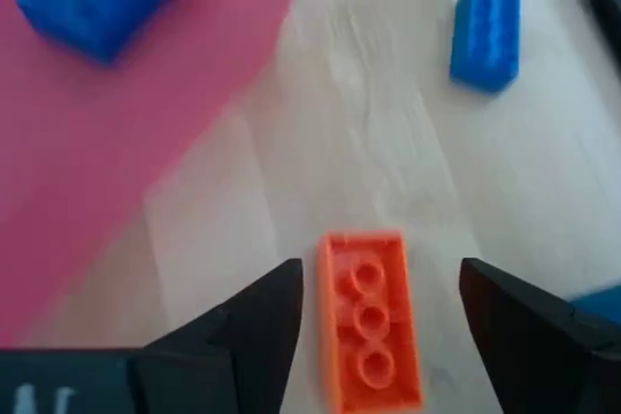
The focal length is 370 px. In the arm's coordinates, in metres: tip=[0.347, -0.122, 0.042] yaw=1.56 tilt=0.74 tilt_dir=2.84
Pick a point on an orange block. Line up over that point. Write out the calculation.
Orange block: pixel (370, 324)
Going straight down, the gripper lands at: (351, 288)
Gap right in the picture ≈ 0.007 m
Gap up in the picture ≈ -0.014 m
Picture right, in the arm's axes = (cos(yaw), sin(yaw)) = (cos(1.56), sin(1.56)) = (0.011, 1.000)
Picture up, in the arm's axes = (-sin(yaw), cos(yaw)) = (-1.000, 0.011)
Move = gap right × picture right + gap up × picture up = 0.007 × (0.011, 1.000) + (-0.014) × (-1.000, 0.011) = (0.014, 0.007) m
Target = tip + move = (0.347, -0.122) + (0.014, 0.007) = (0.361, -0.115) m
Length of the move = √(0.014² + 0.007²) = 0.016 m
Lined up to begin with (within 0.02 m)? 0.016 < 0.02, so yes
